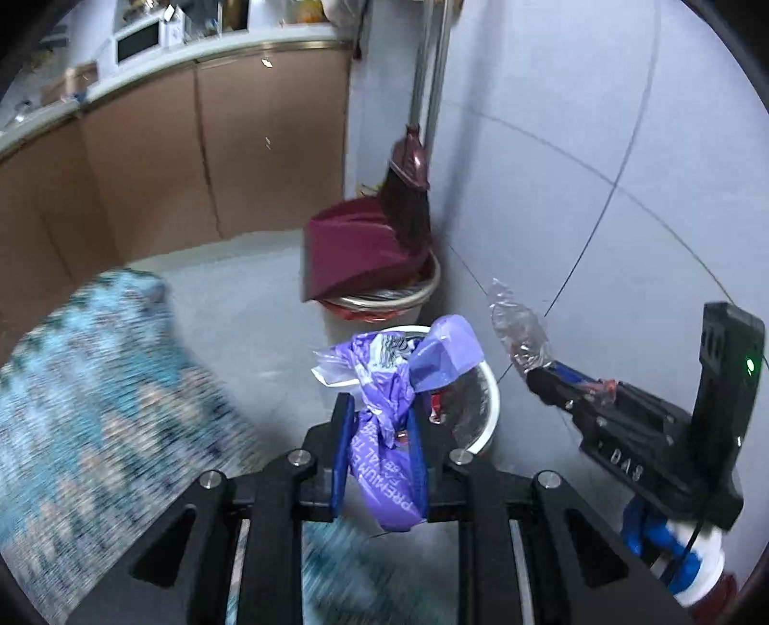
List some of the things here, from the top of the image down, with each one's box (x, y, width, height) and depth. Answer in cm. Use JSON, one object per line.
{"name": "brown cabinet", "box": [198, 50, 151, 188], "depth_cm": 69.2}
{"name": "maroon dustpan", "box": [303, 197, 126, 104], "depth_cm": 58.3}
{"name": "white trash bin", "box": [320, 253, 121, 92], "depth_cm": 52.7}

